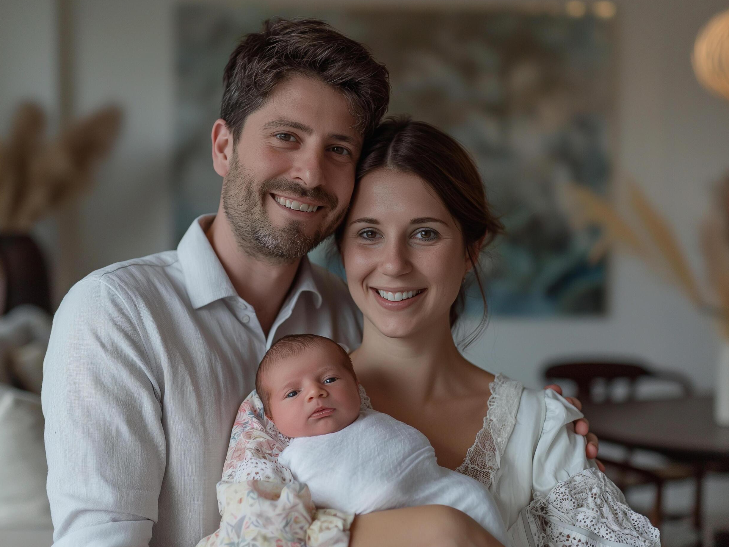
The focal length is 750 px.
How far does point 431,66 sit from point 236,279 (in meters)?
3.35

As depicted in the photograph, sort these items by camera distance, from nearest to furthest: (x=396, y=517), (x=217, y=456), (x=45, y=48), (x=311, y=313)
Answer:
1. (x=396, y=517)
2. (x=217, y=456)
3. (x=311, y=313)
4. (x=45, y=48)

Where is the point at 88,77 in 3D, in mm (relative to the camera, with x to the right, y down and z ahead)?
(-1700, -1208, 4672)

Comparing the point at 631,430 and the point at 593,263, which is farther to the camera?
the point at 593,263

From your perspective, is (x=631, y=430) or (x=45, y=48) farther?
(x=45, y=48)

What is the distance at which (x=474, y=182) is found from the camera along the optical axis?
1.69 metres

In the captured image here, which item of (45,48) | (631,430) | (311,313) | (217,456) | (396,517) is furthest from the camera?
(45,48)

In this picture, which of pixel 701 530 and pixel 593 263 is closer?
pixel 701 530

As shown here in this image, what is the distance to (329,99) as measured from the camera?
166cm

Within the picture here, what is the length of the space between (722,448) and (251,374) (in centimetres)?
199

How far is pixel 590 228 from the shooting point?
4.82 meters

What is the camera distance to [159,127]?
186 inches

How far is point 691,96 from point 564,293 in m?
1.49

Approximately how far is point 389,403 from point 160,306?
1.78ft

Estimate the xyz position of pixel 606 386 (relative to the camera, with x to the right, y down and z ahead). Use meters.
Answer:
(1.39, 0.65, 4.31)

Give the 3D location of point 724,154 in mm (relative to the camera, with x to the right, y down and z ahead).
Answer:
(2291, -754, 4775)

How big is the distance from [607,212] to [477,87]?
1.49 m

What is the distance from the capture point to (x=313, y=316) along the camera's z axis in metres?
1.91

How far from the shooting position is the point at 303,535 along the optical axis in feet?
4.16

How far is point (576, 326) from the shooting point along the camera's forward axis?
4865mm

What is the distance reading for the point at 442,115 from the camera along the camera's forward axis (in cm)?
477

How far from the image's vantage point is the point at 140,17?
4.69 metres

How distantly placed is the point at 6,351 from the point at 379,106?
2219 mm
